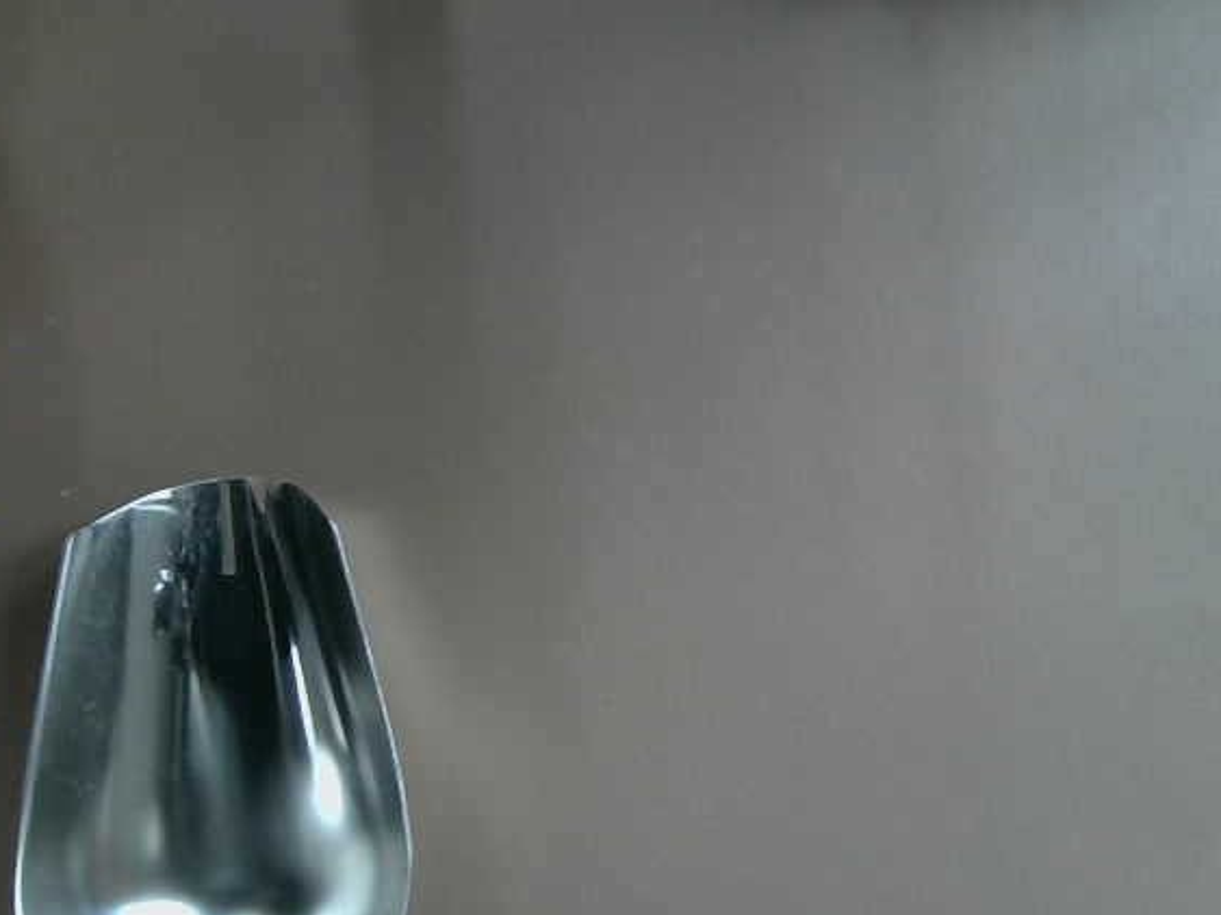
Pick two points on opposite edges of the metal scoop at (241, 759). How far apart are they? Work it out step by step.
True size ≈ 9.1 cm
Opposite edges: (29, 759), (395, 759)
Apparent size = 395 - 29 = 366 px
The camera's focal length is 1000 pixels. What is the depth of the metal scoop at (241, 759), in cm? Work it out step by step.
Depth = focal length · true size / apparent size = 1000 · 9.1 / 366 = 24.9 cm
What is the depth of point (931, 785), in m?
0.290
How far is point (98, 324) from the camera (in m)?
0.274
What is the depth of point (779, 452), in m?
0.281
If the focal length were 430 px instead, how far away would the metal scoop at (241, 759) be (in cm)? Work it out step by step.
Depth = focal length · true size / apparent size = 430 · 9.1 / 366 = 10.7 cm
